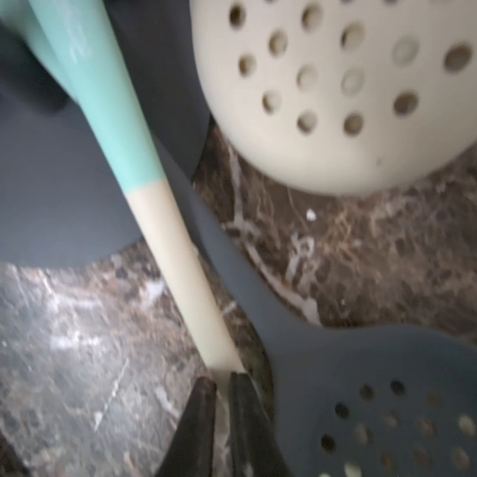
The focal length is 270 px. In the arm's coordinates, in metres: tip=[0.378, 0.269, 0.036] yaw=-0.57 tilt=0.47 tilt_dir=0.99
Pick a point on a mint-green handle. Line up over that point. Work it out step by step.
Mint-green handle: at (168, 248)
Spot straight below the gripper: (223, 385)
Offset right in the image ≈ -0.019 m
Offset up in the image ≈ 0.047 m
Image right, in the arm's axes = (cos(yaw), sin(yaw)) = (cos(-0.57), sin(-0.57)) = (0.842, -0.540)
Image up, in the arm's axes = (-sin(yaw), cos(yaw)) = (0.540, 0.842)
Move = offset right × image right + offset up × image up = -0.019 × (0.842, -0.540) + 0.047 × (0.540, 0.842) = (0.009, 0.050) m
Goal = tip + move = (0.378, 0.269) + (0.009, 0.050) = (0.387, 0.319) m
Length of the move = √(0.009² + 0.050²) = 0.051 m
Already lined up (within 0.02 m)? 0.051 ≥ 0.02, so no
